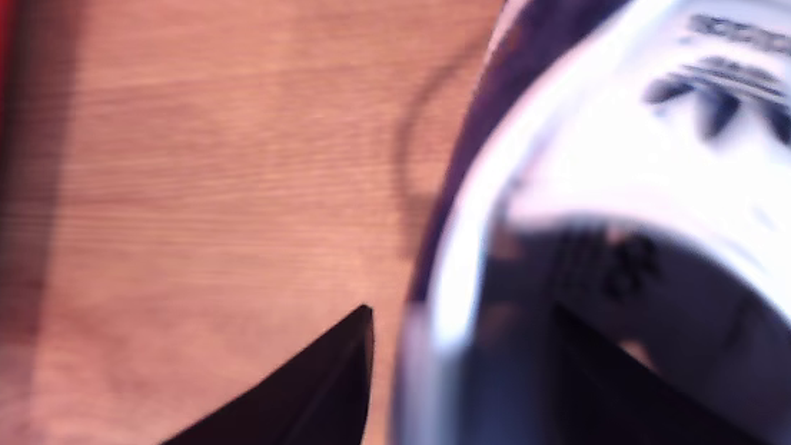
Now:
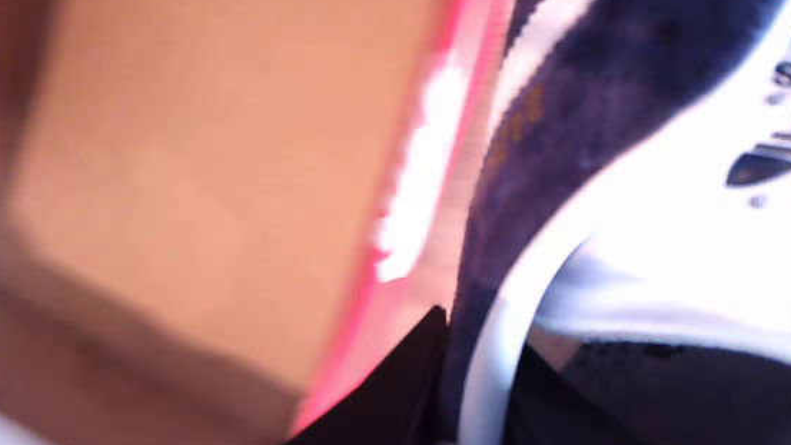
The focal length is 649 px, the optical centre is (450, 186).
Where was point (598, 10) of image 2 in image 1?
moved
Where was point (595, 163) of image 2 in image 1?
moved
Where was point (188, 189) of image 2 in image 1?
out of view
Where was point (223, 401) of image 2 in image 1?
out of view
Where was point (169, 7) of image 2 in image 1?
out of view
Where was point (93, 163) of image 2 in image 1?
out of view
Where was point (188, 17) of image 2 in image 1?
out of view
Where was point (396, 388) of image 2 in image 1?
on the gripper
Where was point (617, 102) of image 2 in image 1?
moved
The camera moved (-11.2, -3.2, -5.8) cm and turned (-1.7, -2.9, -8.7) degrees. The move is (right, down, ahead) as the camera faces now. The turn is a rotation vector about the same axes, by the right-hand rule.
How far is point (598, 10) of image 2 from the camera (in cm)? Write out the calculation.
In image 1: it moved, so can't triangulate
Depth ~ 8.7 cm
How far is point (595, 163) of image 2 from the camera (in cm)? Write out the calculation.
In image 1: it moved, so can't triangulate
Depth ~ 7.9 cm
